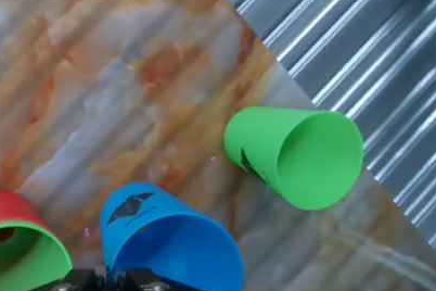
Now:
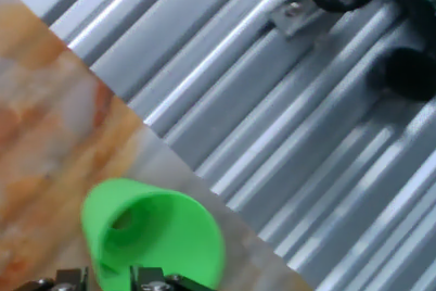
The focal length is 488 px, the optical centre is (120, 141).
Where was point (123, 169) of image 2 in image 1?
[257, 99]
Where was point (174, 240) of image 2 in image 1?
[304, 158]
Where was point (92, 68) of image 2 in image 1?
[240, 13]
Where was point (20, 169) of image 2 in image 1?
[178, 100]
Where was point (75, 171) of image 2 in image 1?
[220, 101]
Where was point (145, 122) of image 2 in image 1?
[278, 59]
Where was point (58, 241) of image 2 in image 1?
[203, 159]
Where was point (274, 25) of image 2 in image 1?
out of view
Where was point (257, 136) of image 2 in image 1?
[361, 73]
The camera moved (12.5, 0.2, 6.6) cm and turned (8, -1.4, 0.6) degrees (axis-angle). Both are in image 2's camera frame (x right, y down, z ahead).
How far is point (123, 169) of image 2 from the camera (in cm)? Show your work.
Same point in image 1: (257, 99)
Lens distortion: small
Without the rotation = (257, 99) rotated by (-8, 1.4, -0.6) degrees = (270, 166)
Disparity in x = 270 - 123 = 147 px
Pixels from centre = 270 - 120 = 150 px
Depth = (focal length × move right - pixels from centre × move ahead) / disparity = (488 × 12.5 - 150 × 6.6) / 147 = (6100 - 990) / 147 = 5110 / 147 = 34.8 cm
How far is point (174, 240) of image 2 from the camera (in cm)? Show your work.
Same point in image 1: (304, 158)
Lens distortion: small
Without the rotation = (304, 158) rotated by (-8, 1.4, -0.6) degrees = (321, 225)
Disparity in x = 321 - 174 = 147 px
Pixels from centre = 321 - 120 = 201 px
Depth = (focal length × move right - pixels from centre × move ahead) / disparity = (488 × 12.5 - 201 × 6.6) / 147 = (6100 - 1326.6) / 147 = 4773.4 / 147 = 32.5 cm
